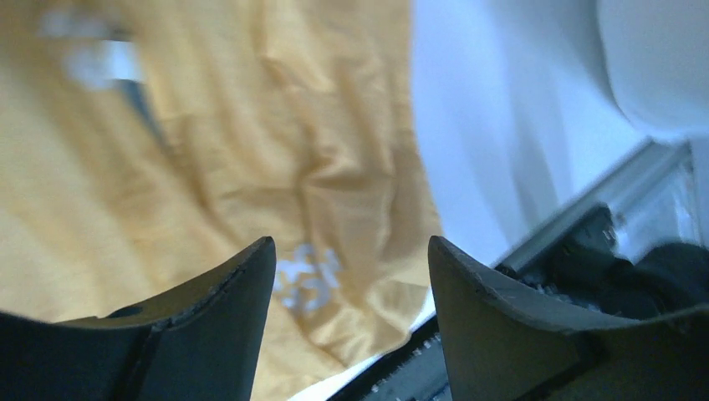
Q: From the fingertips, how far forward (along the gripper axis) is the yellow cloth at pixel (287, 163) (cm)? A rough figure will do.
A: 12 centimetres.
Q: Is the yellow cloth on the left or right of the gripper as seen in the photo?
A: Left.
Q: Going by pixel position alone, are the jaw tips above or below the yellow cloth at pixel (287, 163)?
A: Below.
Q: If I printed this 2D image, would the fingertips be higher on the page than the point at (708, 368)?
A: Yes.
